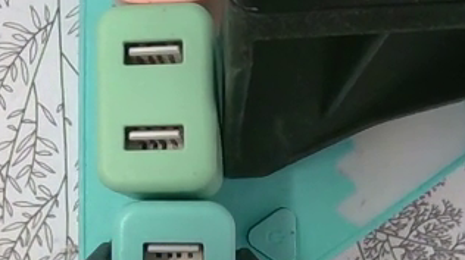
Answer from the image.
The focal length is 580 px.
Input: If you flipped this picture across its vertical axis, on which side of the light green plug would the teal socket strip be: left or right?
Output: Left.
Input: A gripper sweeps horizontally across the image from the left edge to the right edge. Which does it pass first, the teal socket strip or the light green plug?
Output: The light green plug.
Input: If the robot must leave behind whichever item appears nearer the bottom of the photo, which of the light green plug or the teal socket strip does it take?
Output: The light green plug.
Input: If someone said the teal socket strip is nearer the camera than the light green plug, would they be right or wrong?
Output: Wrong.
